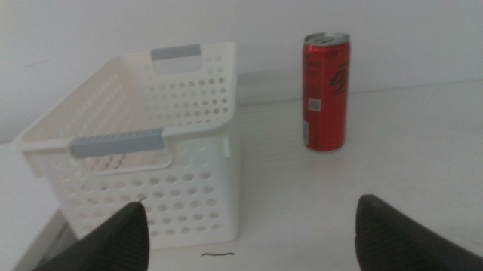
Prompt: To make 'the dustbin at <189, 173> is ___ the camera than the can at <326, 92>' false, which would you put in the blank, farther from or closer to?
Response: Farther from.

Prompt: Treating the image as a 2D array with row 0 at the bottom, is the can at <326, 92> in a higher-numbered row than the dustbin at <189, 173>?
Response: Yes.

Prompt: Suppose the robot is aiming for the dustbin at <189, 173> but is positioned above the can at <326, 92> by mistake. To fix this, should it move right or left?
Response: Left.

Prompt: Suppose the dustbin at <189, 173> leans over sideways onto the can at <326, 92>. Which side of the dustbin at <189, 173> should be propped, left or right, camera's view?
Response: Right.

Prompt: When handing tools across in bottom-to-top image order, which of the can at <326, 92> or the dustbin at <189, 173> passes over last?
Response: The can.

